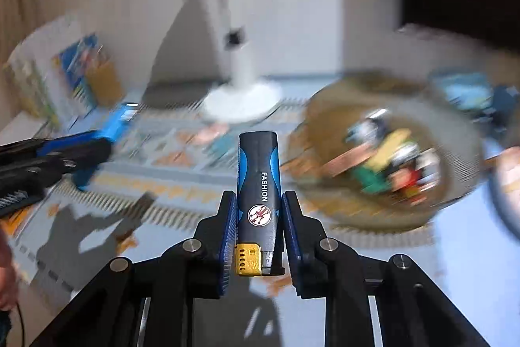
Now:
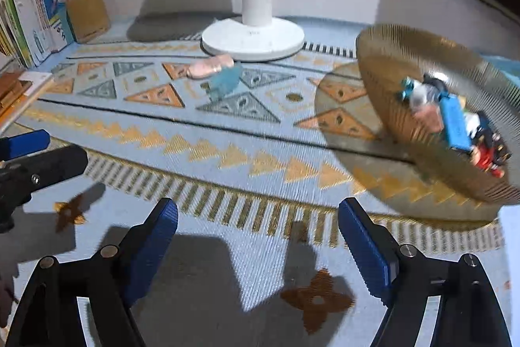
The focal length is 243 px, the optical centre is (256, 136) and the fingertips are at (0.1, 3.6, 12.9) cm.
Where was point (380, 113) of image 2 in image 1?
[323, 157]
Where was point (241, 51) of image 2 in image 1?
[233, 116]
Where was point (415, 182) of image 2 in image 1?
[351, 202]
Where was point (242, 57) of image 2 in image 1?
[235, 121]
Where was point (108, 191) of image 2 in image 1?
[152, 226]
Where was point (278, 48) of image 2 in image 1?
[260, 111]
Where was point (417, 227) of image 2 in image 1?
[352, 232]
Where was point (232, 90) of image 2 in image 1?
[228, 149]
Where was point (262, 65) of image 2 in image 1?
[249, 126]
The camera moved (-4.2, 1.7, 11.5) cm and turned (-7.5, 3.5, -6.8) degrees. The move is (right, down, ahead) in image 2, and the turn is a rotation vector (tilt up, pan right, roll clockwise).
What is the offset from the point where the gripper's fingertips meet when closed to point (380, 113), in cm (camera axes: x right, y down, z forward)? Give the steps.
Match in image 1: (323, 157)
Lens distortion: too large to triangulate
Depth by eye ≈ 17.2 cm
Right of the camera ≈ 9.8 cm
Down from the camera ≈ -1.8 cm
From the fingertips = (right, down, depth) − fingertips = (9.8, -1.8, 17.2) − (0.1, 3.6, 12.9) = (9.7, -5.4, 4.3) cm
Between the fingers? no
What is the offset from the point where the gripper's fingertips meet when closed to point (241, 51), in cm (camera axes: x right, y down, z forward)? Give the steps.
Match in image 1: (233, 116)
Lens distortion: too large to triangulate
Depth by eye ≈ 30.2 cm
Right of the camera ≈ -1.9 cm
Down from the camera ≈ -11.1 cm
From the fingertips = (right, down, depth) − fingertips = (-1.9, -11.1, 30.2) − (0.1, 3.6, 12.9) = (-2.0, -14.7, 17.3) cm
Between the fingers? no
